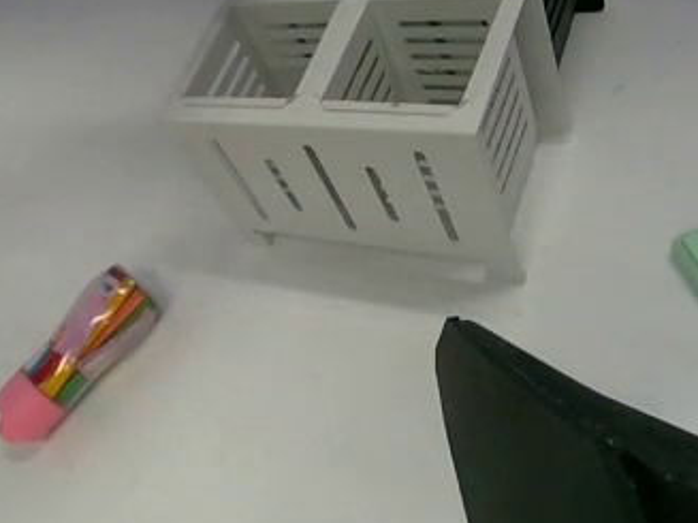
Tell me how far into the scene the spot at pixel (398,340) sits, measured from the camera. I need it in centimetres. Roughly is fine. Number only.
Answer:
49
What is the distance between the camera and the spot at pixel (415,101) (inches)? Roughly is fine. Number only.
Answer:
20
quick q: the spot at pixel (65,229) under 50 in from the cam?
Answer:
Yes.
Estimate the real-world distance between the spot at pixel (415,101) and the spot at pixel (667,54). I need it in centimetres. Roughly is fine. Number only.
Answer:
16
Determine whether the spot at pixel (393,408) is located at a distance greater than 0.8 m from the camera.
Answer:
No.
